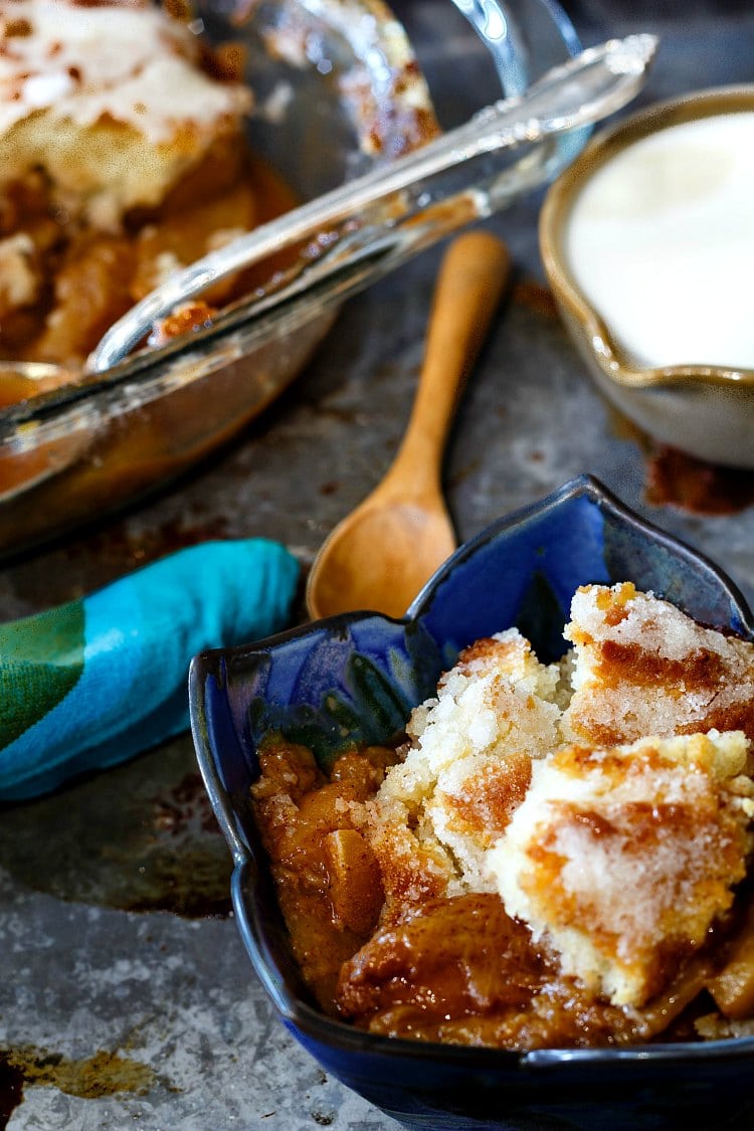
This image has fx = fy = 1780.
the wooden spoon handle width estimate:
0.6 in.
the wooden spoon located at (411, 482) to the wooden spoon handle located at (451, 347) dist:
2.0 in.
